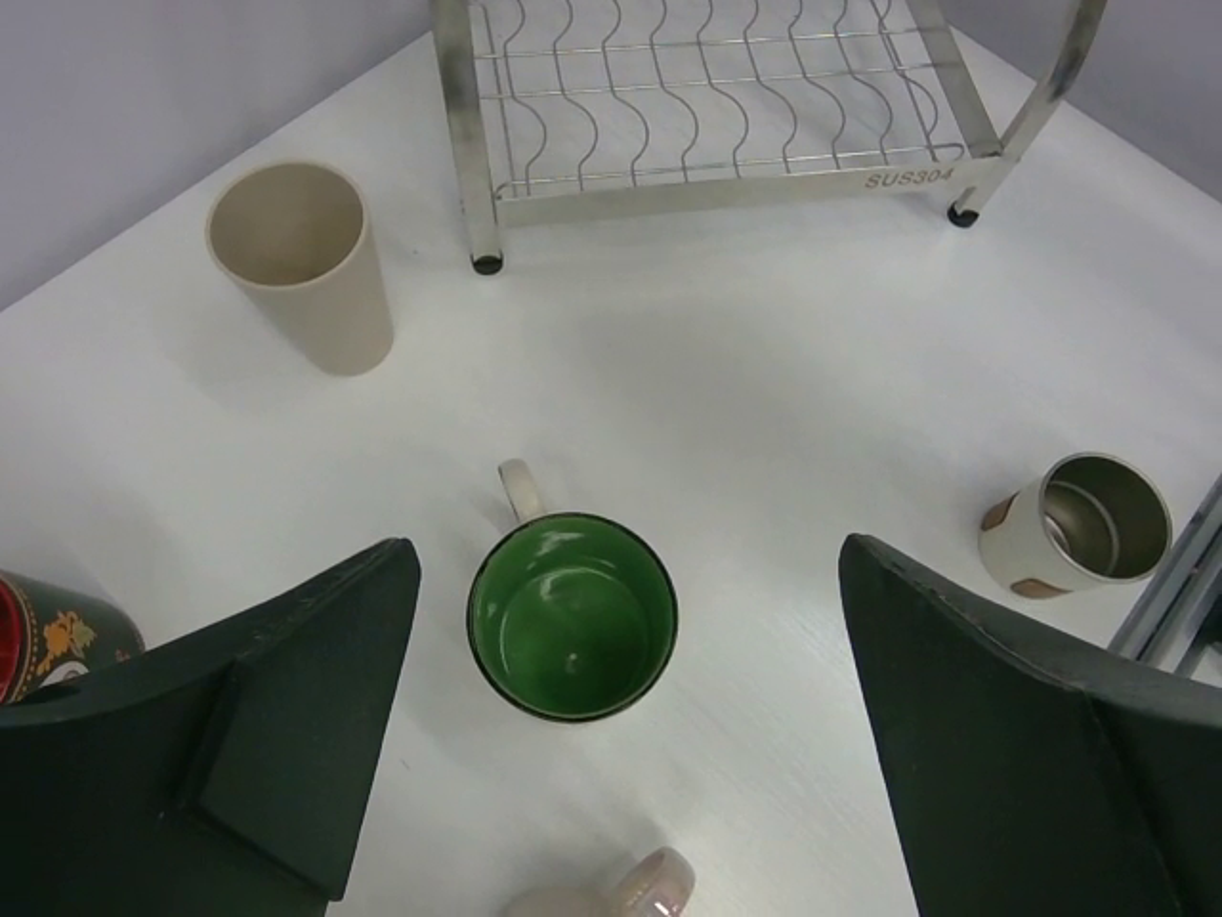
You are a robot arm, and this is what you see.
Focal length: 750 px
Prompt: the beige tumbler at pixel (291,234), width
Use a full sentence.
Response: To fit around the beige tumbler at pixel (291,234), the fingers should spread 8.0 cm.

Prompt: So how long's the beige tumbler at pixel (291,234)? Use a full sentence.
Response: From one end to the other, the beige tumbler at pixel (291,234) is roughly 12.9 cm.

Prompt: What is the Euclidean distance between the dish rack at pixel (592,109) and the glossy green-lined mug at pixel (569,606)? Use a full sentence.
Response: Measured point to point, the dish rack at pixel (592,109) and the glossy green-lined mug at pixel (569,606) are 36.2 cm apart.

